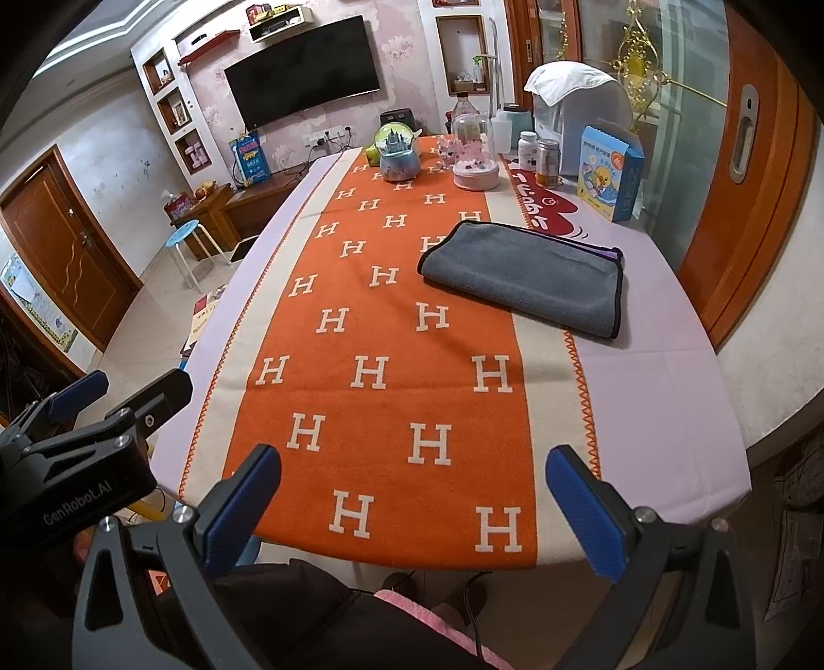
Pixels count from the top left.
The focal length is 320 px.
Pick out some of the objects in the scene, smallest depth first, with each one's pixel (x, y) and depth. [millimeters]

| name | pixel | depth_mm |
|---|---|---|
| orange table runner | [411, 421] | 344 |
| gray folded towel | [571, 284] | 405 |
| blue cardboard box | [612, 159] | 418 |
| metal can | [548, 176] | 583 |
| white plastic bottle | [528, 145] | 608 |
| blue stool | [181, 234] | 1709 |
| blue cardboard box | [247, 151] | 1932 |
| wooden cabinet | [210, 212] | 1937 |
| wooden cabinet | [251, 210] | 2101 |

